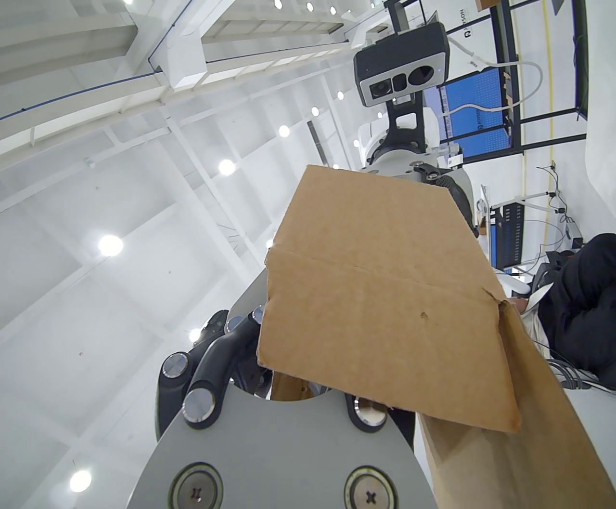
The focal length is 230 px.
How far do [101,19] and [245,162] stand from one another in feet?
8.569

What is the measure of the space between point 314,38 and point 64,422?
28.107ft

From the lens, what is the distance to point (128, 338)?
3131 mm

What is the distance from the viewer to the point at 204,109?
12.851 feet

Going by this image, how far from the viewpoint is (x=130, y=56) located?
3.194 metres

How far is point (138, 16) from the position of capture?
277.1 centimetres

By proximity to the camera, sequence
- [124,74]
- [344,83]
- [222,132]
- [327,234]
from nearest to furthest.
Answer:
[327,234], [124,74], [222,132], [344,83]

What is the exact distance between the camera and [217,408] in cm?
5.8

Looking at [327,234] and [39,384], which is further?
[39,384]

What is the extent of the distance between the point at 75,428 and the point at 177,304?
189.2 cm

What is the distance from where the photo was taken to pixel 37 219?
2620 mm

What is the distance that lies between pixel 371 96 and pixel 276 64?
220.55 inches

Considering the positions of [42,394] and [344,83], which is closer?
[42,394]

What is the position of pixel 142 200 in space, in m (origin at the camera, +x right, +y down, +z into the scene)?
(-2.130, -0.674, 3.324)

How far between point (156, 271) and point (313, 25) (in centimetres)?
623.8

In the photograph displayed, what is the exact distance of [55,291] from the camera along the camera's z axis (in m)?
2.668

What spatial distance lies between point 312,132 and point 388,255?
20.145 ft

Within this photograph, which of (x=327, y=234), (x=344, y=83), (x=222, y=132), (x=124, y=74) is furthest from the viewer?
(x=344, y=83)

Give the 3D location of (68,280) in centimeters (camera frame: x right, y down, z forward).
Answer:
(-269.3, 39.5, 274.7)

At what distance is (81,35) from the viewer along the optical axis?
8.288 ft

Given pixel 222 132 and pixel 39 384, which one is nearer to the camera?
pixel 39 384

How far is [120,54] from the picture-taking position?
3.166 metres

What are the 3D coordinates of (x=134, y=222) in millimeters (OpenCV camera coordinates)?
(-2202, -347, 3250)
